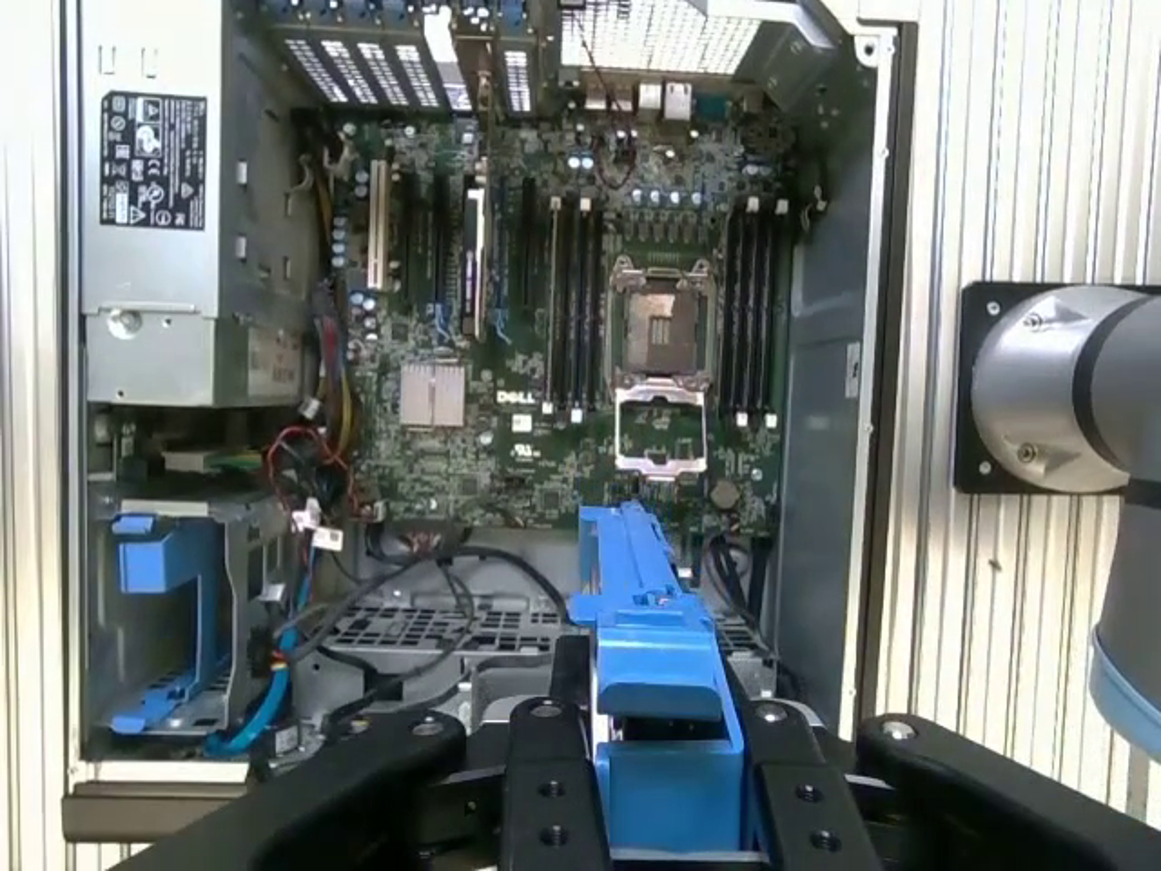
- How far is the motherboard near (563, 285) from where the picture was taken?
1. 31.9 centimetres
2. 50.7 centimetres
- 2
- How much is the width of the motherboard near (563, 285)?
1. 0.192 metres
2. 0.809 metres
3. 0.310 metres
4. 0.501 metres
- 3
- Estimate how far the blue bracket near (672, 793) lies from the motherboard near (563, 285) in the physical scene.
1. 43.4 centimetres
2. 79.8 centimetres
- 1
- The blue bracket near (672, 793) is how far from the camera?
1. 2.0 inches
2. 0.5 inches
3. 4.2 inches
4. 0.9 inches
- 3
